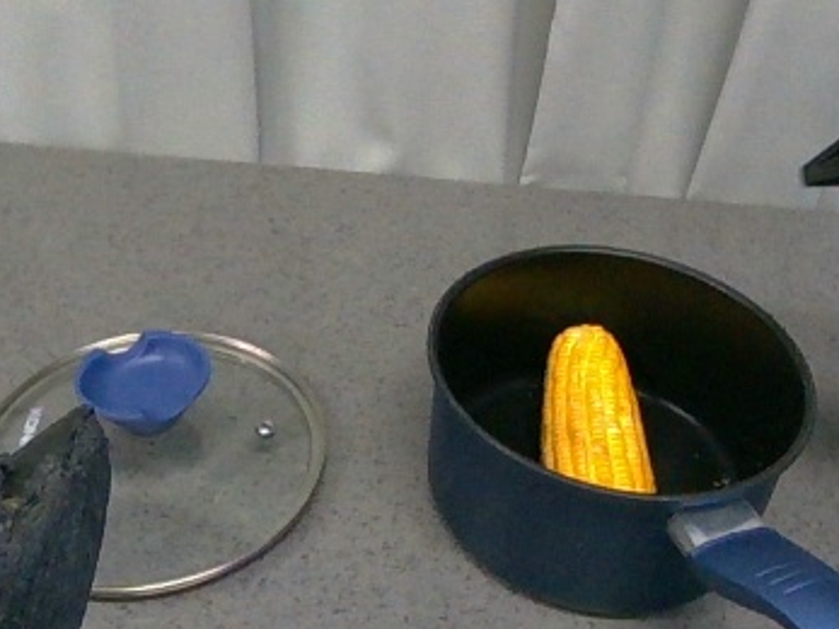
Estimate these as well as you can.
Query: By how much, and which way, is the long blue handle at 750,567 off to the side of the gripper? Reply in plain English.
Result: Relative to the jaws, the side-to-side position of the long blue handle at 750,567 is 10.7 centimeters right.
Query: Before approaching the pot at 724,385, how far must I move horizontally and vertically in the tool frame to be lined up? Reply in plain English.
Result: The alignment correction needed for the pot at 724,385 in the tool frame is 14.4 centimeters right and 22.5 centimeters down.
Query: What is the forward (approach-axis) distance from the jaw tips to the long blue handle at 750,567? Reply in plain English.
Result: The gripper's remaining advance to be level with the long blue handle at 750,567 is 15.8 centimeters.
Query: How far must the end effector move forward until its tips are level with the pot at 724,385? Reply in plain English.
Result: The forward offset of the pot at 724,385 from the gripper's fingertips along the gripper's axis is 30.6 centimeters.
